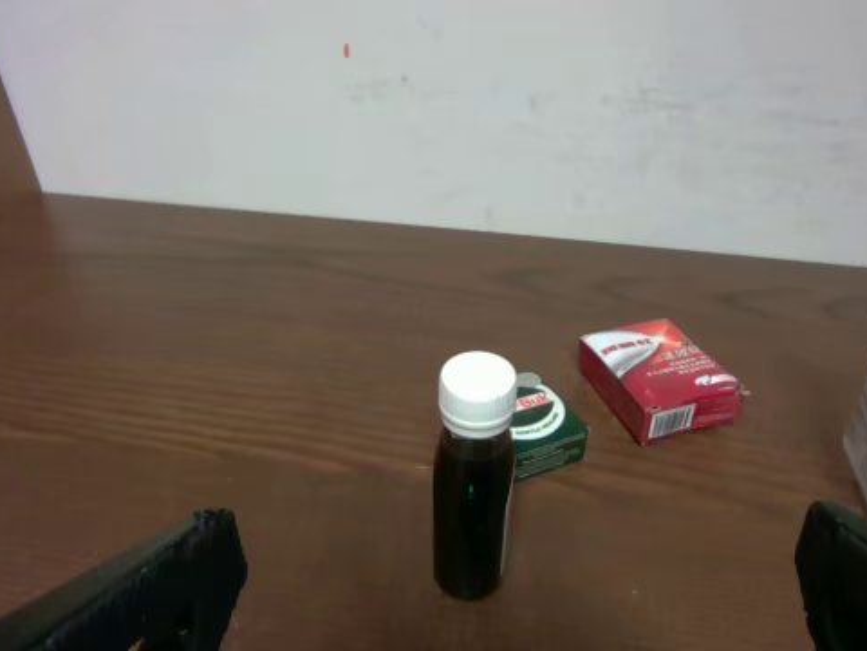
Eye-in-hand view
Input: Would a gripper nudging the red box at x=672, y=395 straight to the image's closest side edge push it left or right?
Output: right
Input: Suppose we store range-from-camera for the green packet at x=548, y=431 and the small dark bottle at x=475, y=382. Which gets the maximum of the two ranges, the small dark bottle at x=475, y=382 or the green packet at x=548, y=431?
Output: the green packet
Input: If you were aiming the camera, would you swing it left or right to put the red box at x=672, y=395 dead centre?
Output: right
